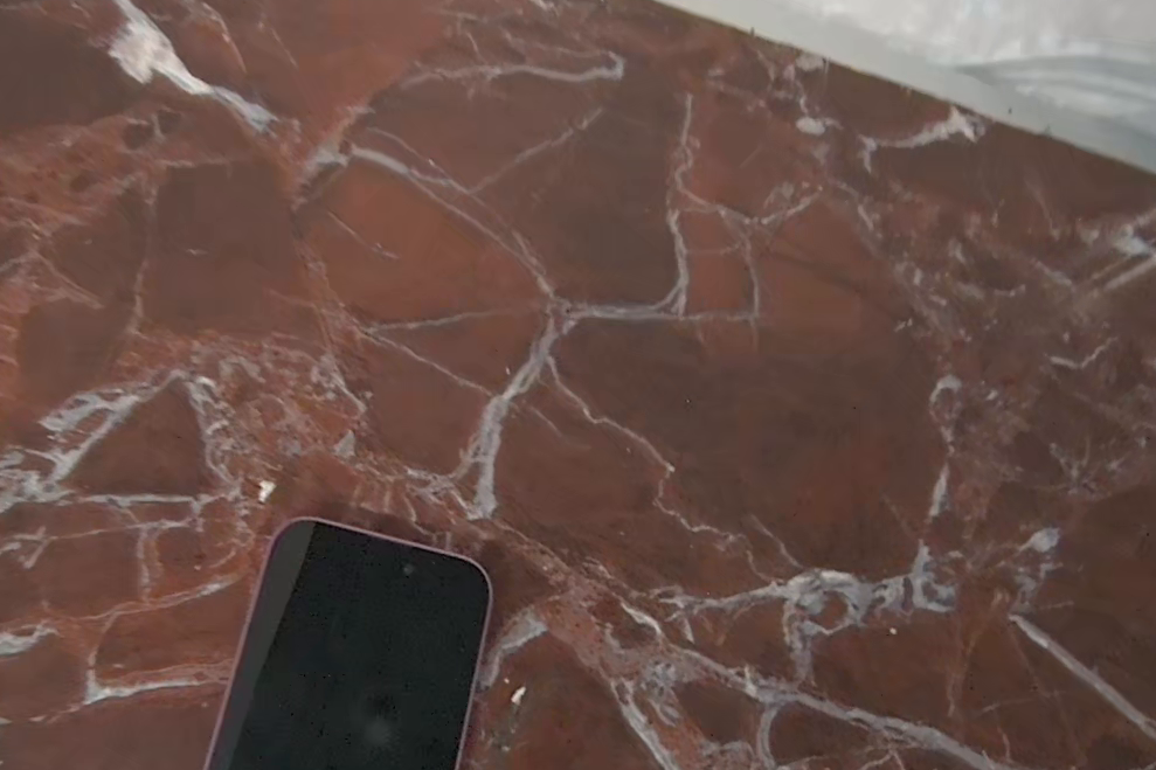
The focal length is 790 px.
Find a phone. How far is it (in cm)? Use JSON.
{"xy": [369, 614], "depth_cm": 24.4}
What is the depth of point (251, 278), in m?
0.277
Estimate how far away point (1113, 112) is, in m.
0.377
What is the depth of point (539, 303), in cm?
29.0
